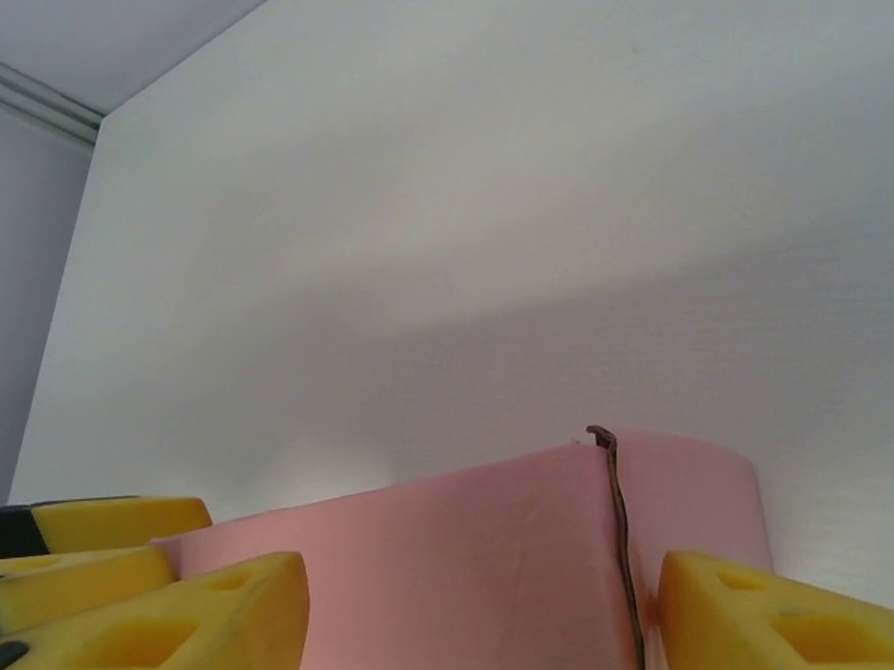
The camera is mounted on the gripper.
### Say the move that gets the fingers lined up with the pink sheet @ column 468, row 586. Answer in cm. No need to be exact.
Left 0 cm, then down 1 cm.

